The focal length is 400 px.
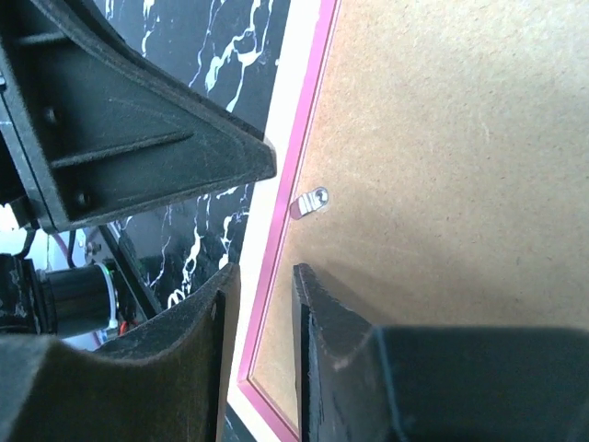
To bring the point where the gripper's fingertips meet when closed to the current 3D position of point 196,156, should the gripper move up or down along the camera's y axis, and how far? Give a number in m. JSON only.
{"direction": "up", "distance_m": 0.044}

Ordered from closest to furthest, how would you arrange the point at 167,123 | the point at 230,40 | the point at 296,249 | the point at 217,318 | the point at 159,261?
the point at 217,318, the point at 167,123, the point at 296,249, the point at 230,40, the point at 159,261

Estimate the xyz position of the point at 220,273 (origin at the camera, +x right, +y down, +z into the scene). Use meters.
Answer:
(-0.025, 0.018, 0.131)

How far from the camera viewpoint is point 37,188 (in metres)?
0.129

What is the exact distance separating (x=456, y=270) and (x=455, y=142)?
3.8 centimetres

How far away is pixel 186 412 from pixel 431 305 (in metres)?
0.088

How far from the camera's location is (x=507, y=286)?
112 mm

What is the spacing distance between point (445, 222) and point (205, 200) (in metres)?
0.160

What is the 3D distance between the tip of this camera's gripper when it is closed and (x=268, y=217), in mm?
43

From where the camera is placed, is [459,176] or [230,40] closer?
[459,176]

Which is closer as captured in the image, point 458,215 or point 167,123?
point 458,215

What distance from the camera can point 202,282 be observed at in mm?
260

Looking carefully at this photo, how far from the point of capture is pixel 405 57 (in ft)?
0.417

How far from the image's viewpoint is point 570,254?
0.329ft

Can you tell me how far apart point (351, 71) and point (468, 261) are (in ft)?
0.252

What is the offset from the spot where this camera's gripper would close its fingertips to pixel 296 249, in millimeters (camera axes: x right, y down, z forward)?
(13, -7, 26)

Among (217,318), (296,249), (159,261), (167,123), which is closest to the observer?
(217,318)

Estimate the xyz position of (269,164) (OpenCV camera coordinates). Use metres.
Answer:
(-0.010, -0.022, 0.157)

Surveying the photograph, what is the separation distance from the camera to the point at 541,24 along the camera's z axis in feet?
0.328

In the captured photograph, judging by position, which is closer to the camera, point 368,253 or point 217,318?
point 217,318

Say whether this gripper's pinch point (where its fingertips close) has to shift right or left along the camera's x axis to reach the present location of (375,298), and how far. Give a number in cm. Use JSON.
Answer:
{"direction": "right", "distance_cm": 4.1}

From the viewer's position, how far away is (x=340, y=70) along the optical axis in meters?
0.147

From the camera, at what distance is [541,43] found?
0.100 m

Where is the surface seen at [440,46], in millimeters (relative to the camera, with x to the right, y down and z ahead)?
(43, -51, 119)

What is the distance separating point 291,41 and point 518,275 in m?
0.123

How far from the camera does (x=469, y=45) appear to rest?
113mm

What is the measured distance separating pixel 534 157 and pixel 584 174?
1.2cm
